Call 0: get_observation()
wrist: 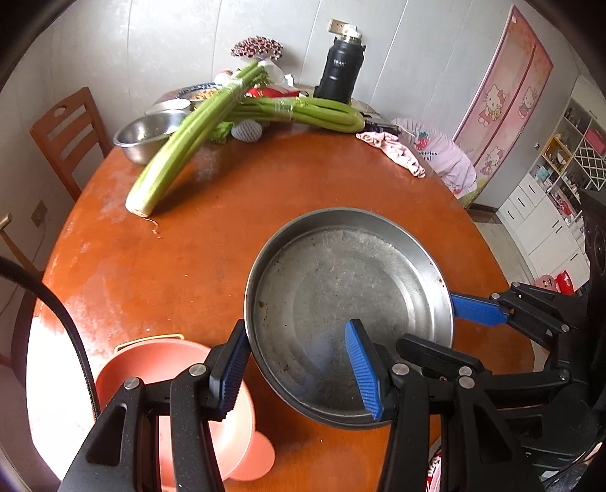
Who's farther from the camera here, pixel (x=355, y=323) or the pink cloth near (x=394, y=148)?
the pink cloth near (x=394, y=148)
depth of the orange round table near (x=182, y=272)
0.238 m
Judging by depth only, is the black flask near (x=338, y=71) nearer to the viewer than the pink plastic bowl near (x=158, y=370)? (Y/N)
N
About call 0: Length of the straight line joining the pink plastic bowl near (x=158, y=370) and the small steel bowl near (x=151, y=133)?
0.437 m
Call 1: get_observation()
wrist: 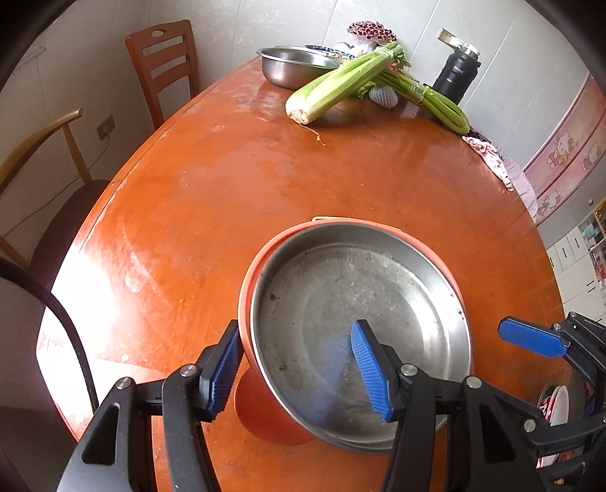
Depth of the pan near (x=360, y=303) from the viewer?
0.140 m
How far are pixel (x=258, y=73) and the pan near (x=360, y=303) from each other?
0.489 m
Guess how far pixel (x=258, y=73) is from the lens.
0.357 m
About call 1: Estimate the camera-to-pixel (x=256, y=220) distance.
0.178 m
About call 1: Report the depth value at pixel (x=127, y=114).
0.675 m
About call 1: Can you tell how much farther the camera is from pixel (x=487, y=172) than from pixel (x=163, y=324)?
0.272 m
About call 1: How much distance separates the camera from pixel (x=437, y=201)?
0.253 m
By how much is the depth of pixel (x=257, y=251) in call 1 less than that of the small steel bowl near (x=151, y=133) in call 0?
0.176 m
